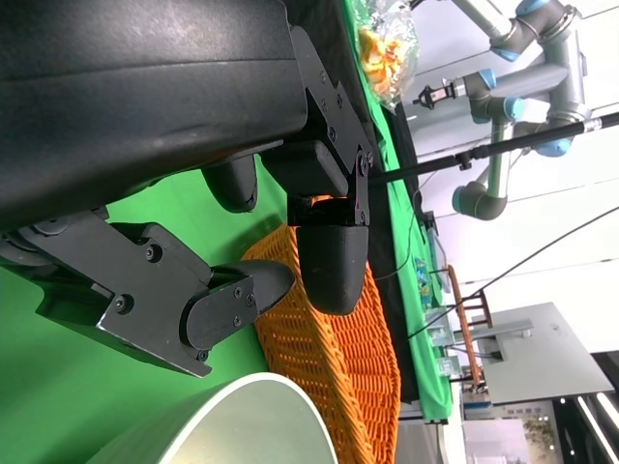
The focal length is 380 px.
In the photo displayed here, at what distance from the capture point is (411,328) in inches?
37.82

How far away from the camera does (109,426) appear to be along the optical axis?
20.5 cm

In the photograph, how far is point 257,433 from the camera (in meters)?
0.240

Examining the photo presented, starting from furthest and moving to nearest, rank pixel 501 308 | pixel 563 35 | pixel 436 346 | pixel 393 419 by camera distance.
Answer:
pixel 501 308 → pixel 563 35 → pixel 436 346 → pixel 393 419

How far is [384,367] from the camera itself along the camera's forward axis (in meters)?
0.500

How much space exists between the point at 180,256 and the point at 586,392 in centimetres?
144.1

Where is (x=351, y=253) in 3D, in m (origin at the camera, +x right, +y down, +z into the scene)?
(0.016, 0.010, 0.172)

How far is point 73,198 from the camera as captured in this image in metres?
0.068

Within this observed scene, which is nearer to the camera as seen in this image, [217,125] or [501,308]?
[217,125]

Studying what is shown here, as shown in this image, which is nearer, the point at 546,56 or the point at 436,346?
the point at 436,346

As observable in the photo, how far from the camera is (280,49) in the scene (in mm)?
102

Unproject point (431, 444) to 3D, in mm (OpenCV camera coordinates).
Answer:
(319, 583, 1034)

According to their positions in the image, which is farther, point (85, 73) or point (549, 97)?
point (549, 97)

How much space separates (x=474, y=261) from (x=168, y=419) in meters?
2.029

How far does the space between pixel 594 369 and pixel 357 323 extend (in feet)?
3.822

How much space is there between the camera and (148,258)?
0.324 feet

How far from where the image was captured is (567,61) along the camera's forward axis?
136.3 cm

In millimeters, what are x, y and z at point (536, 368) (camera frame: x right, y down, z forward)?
(756, 468, 1285)

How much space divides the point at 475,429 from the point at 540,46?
6597mm

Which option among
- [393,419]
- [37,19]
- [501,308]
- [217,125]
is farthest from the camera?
[501,308]

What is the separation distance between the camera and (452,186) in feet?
6.050

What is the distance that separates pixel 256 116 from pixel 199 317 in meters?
0.060

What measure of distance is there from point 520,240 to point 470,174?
1.450 feet
